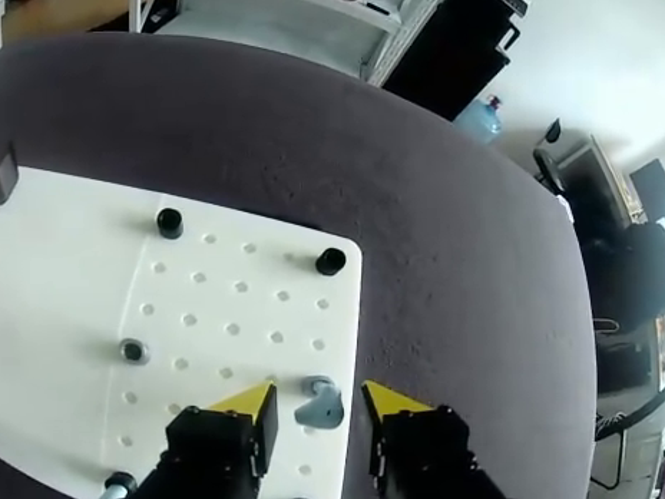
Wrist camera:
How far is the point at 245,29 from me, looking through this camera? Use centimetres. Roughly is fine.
124
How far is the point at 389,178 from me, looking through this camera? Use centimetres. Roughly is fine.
21
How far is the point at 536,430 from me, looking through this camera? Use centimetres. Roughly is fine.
18
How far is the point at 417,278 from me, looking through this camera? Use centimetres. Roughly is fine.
18
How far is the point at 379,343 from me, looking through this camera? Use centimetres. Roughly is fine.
16
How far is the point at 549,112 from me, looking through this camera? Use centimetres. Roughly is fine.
151
